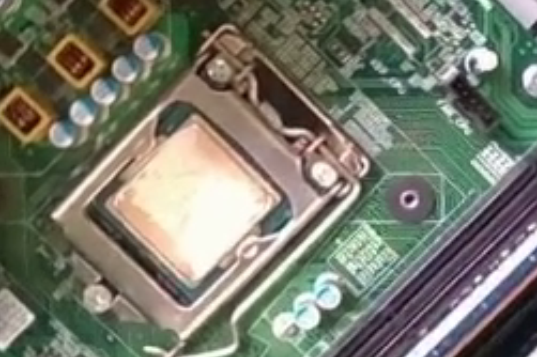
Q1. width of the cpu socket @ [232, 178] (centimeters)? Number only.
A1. 6.7

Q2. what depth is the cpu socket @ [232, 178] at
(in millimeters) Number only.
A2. 206

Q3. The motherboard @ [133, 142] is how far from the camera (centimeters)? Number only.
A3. 20.5

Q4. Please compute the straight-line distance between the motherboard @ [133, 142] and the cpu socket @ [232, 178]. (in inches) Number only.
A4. 1.0

